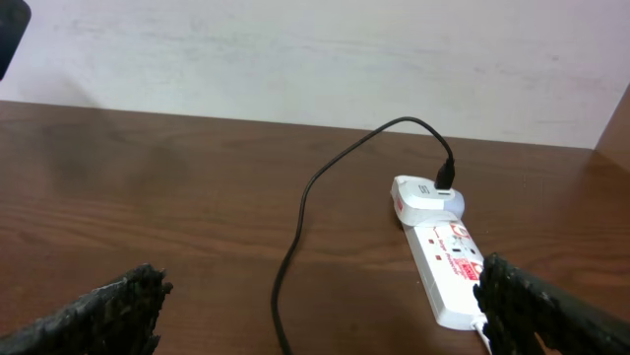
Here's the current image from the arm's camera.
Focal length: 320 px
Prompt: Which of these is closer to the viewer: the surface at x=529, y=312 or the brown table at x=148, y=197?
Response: the surface at x=529, y=312

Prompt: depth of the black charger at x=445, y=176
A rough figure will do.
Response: 0.35 m

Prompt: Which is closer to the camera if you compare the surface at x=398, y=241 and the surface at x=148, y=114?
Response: the surface at x=398, y=241

